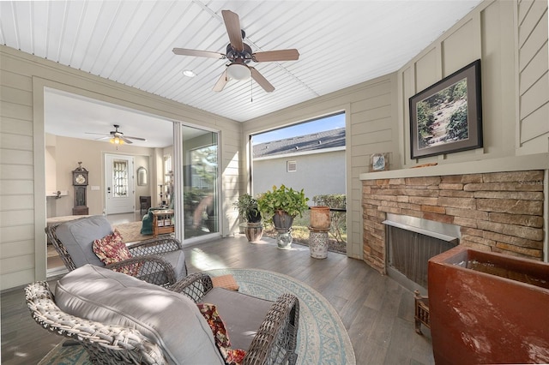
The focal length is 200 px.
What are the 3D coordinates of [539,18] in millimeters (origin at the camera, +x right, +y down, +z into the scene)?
(1720, -1068, 1281)

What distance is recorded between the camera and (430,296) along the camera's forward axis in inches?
38.3

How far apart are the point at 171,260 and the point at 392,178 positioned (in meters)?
2.69

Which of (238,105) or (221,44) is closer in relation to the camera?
(221,44)

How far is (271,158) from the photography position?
236 inches

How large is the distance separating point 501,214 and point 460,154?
2.96 ft

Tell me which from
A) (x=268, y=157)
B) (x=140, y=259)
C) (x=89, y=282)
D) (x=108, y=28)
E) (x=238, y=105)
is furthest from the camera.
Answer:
(x=268, y=157)

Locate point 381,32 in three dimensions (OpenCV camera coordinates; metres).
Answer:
(1.13, -1.60, 2.09)

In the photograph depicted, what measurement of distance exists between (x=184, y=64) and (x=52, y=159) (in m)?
6.55

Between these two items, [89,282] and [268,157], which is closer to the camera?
[89,282]

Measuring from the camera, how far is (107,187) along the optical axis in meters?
7.09

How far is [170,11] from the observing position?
5.98 ft

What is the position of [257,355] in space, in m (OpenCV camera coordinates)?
(-0.06, 0.66, 0.76)

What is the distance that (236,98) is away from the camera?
3641 mm

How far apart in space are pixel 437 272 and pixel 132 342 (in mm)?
1198

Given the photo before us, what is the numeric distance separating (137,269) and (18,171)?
2.09m

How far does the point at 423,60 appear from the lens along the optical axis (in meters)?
2.41

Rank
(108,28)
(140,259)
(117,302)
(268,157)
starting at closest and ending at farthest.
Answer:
(117,302)
(140,259)
(108,28)
(268,157)

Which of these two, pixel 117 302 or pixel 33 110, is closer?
pixel 117 302

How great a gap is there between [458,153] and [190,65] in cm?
336

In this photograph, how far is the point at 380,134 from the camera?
117 inches

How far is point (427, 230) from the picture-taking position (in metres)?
2.01

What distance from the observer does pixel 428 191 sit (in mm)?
1995
